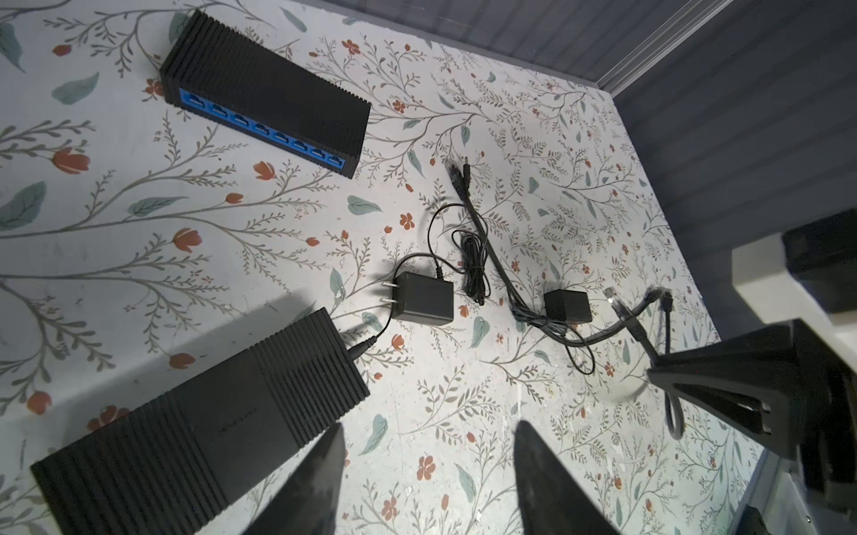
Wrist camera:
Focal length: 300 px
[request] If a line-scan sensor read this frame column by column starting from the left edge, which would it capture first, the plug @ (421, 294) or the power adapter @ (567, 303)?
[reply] The plug.
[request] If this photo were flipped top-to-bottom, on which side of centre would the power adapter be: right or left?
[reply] Right.
